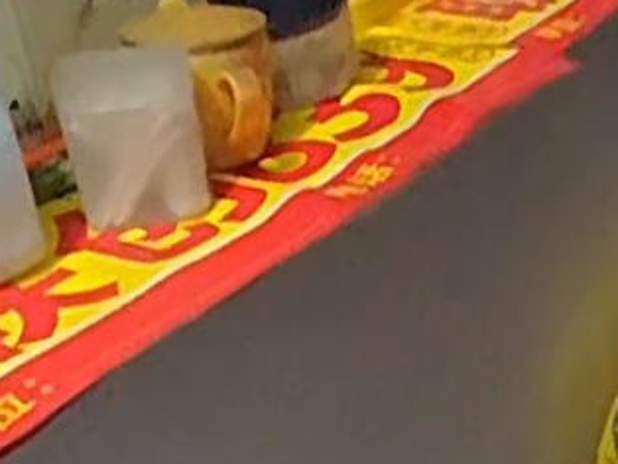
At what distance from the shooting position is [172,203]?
61.2cm

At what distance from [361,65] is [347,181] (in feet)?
0.520

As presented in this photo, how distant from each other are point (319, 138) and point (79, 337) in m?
0.220

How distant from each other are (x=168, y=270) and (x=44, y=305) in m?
0.056

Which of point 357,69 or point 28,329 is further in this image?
point 357,69

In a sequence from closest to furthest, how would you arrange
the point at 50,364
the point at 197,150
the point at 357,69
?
1. the point at 50,364
2. the point at 197,150
3. the point at 357,69

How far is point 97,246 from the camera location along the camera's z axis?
0.604m

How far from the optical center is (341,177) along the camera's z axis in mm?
628

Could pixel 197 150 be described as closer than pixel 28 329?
No

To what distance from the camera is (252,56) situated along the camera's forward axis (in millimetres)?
621

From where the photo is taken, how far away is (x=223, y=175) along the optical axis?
2.120ft

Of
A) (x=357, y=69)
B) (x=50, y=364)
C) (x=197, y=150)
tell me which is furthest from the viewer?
(x=357, y=69)

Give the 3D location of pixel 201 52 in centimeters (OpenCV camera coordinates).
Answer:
(-5.4, -9.1, 61.7)

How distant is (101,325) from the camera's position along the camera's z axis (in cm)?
52.4

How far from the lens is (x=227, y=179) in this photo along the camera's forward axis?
0.641 m

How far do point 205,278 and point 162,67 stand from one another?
0.113 meters

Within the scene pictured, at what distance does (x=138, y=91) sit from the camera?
1.952 ft

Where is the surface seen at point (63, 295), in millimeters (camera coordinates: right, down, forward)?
(-109, 28, 563)

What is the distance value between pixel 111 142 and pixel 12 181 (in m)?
0.054

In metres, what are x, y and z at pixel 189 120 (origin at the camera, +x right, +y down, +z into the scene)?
(-0.059, -0.055, 0.608)

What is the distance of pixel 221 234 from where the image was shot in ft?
1.967

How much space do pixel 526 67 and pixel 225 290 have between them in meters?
0.285

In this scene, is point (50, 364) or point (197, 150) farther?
point (197, 150)
